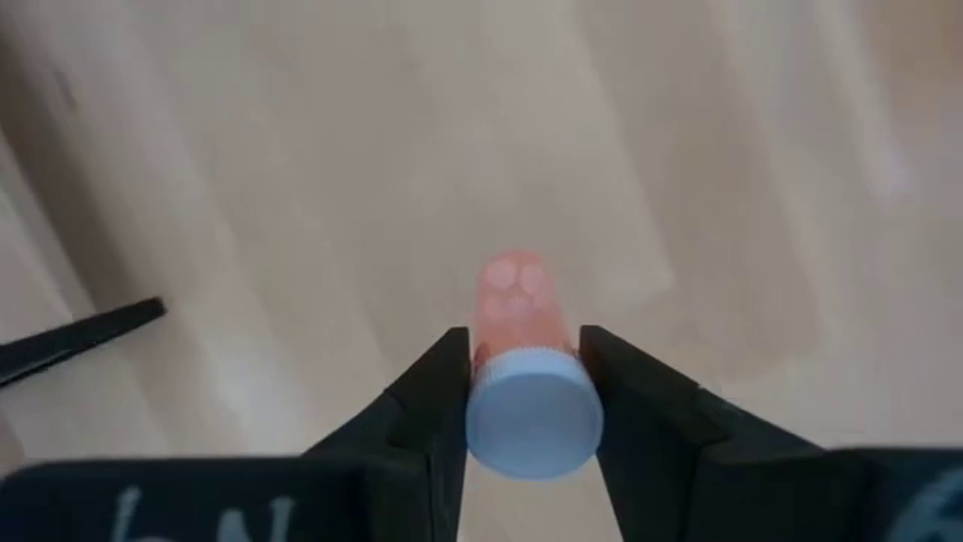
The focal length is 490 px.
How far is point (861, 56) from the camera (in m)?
0.183
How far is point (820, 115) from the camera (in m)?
0.189
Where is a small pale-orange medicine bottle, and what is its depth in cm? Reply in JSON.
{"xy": [533, 423], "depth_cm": 8.2}
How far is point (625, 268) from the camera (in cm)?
21.1
